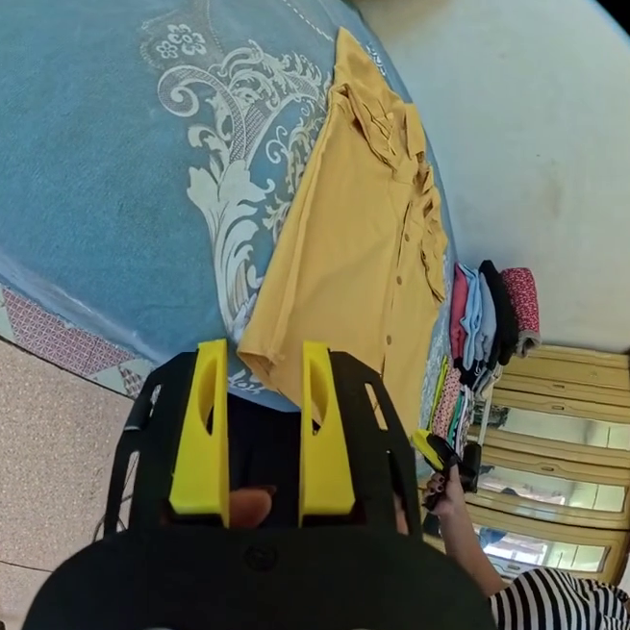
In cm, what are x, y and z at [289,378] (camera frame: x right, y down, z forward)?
(-2.4, 6.1, 25.6)

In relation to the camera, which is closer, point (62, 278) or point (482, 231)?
point (62, 278)

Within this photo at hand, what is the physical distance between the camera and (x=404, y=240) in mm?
568

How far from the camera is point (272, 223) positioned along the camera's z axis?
0.238 meters

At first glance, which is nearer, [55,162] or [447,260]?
[55,162]

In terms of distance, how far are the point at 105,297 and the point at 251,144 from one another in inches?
7.23

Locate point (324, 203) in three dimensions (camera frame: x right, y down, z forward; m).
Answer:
(0.015, -0.134, 0.316)

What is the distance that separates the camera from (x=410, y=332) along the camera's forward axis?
620 millimetres

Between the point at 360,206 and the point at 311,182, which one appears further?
the point at 360,206

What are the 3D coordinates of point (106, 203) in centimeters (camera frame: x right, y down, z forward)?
(-11.9, -7.2, 12.3)

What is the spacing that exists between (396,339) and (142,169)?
0.497m

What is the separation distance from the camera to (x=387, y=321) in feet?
1.553

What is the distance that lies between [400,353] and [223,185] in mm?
478

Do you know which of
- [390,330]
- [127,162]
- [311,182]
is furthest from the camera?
[390,330]

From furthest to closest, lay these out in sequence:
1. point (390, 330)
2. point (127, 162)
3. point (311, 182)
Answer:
point (390, 330), point (311, 182), point (127, 162)

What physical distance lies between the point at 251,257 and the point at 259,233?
0.95 inches

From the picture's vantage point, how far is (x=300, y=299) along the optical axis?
0.272 m

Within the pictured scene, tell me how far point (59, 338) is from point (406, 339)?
2.797 ft

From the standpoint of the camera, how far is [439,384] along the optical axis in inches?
40.99

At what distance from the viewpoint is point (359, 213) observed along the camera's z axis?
39.3cm

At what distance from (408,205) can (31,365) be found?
1003 mm

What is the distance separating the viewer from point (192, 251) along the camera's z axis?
17.5 centimetres

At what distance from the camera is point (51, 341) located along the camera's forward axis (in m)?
0.461
